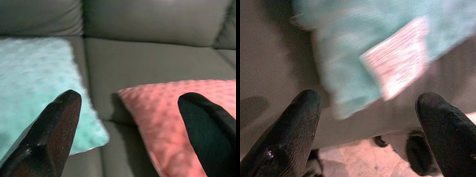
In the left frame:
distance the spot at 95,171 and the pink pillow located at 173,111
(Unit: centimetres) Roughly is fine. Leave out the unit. 17
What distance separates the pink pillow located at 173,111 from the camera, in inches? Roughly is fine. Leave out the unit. 11
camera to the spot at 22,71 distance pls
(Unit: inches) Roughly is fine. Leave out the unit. 8
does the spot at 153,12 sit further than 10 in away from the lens yep
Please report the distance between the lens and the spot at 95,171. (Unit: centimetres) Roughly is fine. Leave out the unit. 26
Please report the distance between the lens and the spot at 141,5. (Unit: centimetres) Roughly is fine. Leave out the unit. 46
